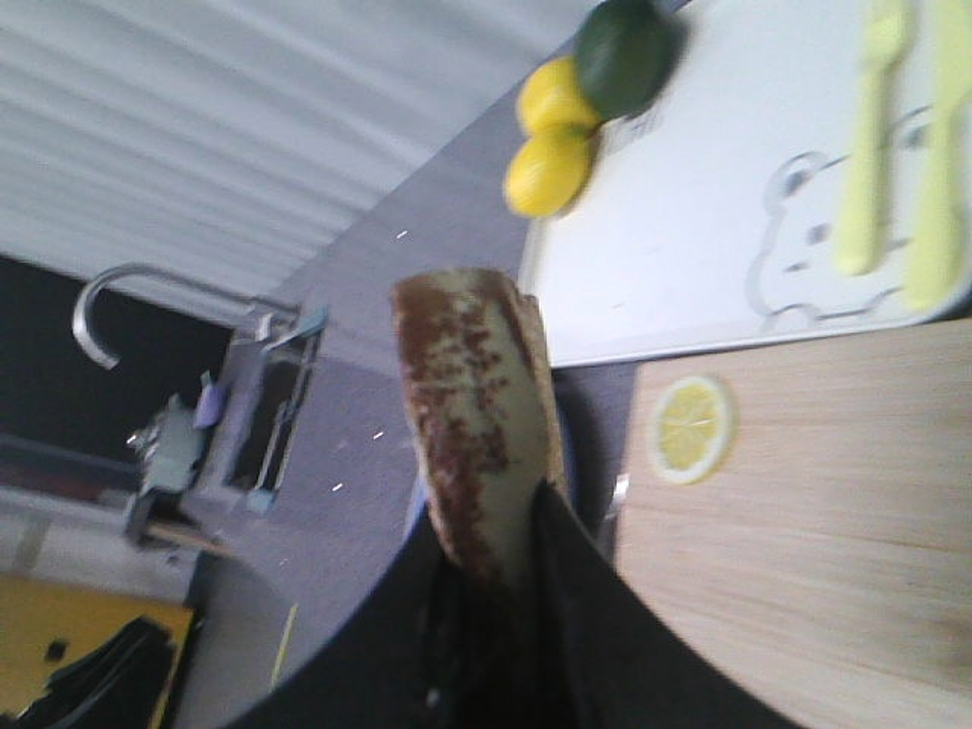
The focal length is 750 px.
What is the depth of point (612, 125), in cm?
59.2
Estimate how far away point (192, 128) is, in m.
1.079
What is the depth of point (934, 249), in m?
0.308
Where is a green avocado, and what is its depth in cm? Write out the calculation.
Position in the image: (626, 46)
Opposite edges: (576, 59), (673, 59)
Apparent span = 673 − 576 = 97 px
True span ≈ 7.1 cm
Distance from the camera = focal length × true span / apparent span = 750 × 7.1 / 97 = 54.9 cm
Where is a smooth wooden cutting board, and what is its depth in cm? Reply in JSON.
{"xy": [811, 568], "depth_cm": 30.1}
